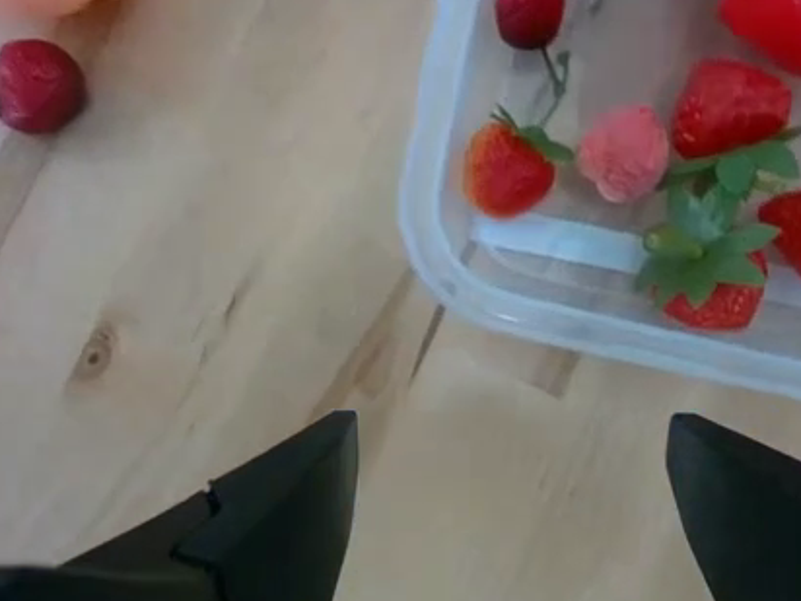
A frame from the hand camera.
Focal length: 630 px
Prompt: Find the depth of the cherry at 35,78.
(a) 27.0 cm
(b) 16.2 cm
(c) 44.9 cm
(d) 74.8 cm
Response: (b)

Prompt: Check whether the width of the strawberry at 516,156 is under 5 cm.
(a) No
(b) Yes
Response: (b)

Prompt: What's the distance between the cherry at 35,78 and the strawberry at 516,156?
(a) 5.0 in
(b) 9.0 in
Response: (a)

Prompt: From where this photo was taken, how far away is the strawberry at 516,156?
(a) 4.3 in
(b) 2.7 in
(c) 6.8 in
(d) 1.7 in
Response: (c)

